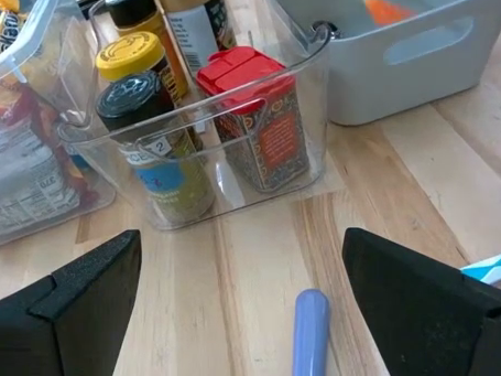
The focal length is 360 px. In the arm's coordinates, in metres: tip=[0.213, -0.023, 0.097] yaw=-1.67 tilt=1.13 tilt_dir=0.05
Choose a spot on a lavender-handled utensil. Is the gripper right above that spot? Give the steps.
Lavender-handled utensil: pixel (311, 331)
Spot straight below the gripper: (292, 354)
Offset right in the image ≈ 0.011 m
Offset up in the image ≈ 0.010 m
Image right, in the arm's axes = (cos(yaw), sin(yaw)) = (cos(-1.67), sin(-1.67)) = (-0.099, -0.995)
Image up, in the arm's axes = (-sin(yaw), cos(yaw)) = (0.995, -0.099)
Move = offset right × image right + offset up × image up = 0.011 × (-0.099, -0.995) + 0.010 × (0.995, -0.099) = (0.009, -0.012) m
Target = tip + move = (0.213, -0.023) + (0.009, -0.012) = (0.222, -0.035) m
Length of the move = √(0.009² + (-0.012)²) = 0.015 m
Lined up (within 0.02 m)? 0.015 < 0.02, so yes
